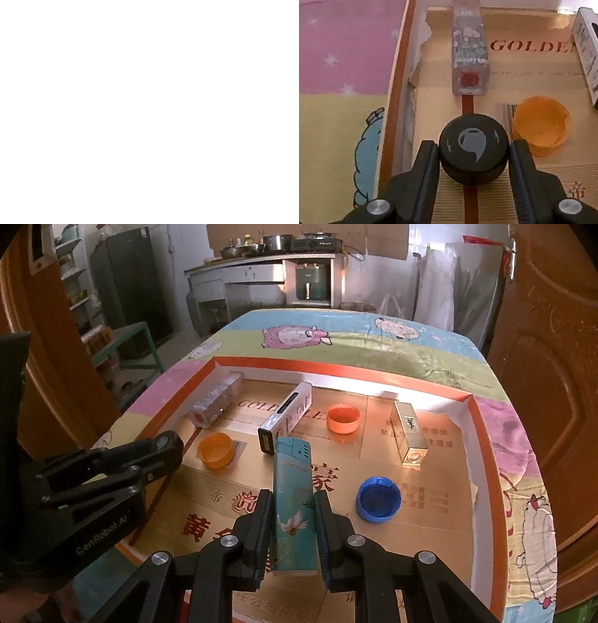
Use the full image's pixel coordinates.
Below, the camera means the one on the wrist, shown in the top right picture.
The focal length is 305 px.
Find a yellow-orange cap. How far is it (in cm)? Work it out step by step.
Location: (540, 120)
Opposite edges: (517, 104), (563, 142)
Span in pixels = sqrt((563 - 517)**2 + (142 - 104)**2) = 60 px
Actual span ~ 3.1 cm
Depth = focal length * actual span / span in pixels = 305 * 3.1 / 60 = 15.8 cm
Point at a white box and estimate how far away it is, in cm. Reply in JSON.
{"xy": [597, 56], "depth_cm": 16.7}
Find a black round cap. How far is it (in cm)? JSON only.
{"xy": [473, 150], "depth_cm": 12.0}
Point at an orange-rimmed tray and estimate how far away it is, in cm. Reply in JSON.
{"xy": [405, 43], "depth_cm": 17.1}
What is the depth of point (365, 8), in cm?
23.2
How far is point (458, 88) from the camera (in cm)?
16.6
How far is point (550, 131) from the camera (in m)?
0.148
